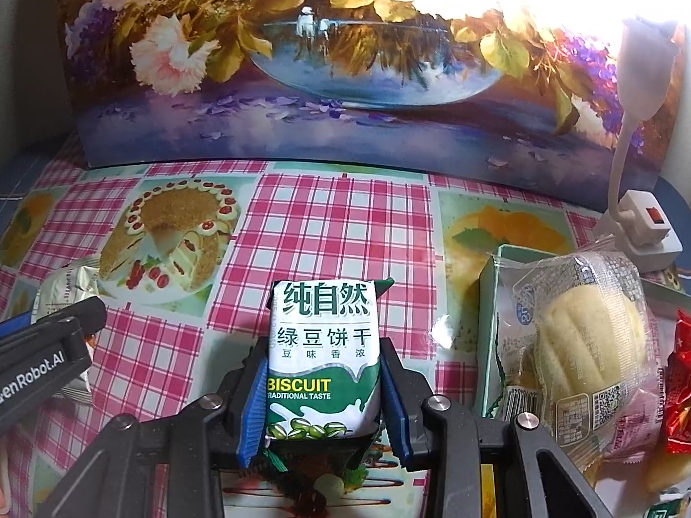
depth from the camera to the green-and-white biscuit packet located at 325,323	110 millimeters
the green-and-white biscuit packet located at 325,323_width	39 millimeters
